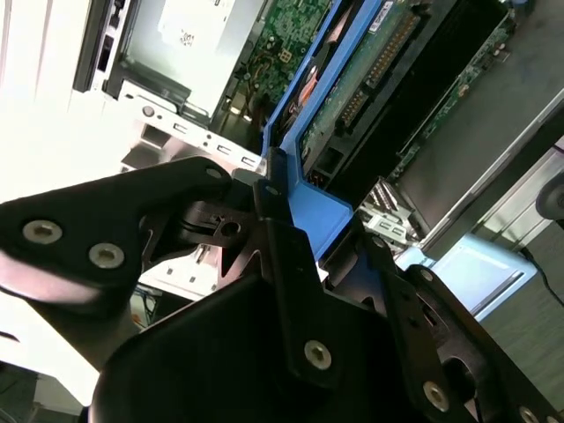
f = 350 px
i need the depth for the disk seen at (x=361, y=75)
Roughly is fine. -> 12 cm
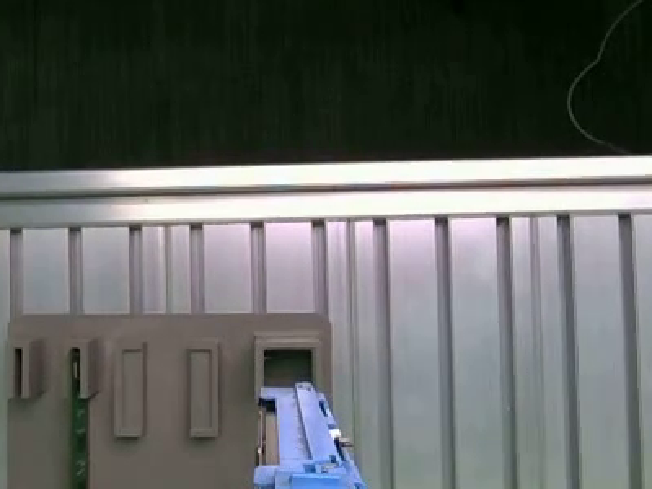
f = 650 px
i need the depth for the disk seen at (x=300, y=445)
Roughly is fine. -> 18 cm
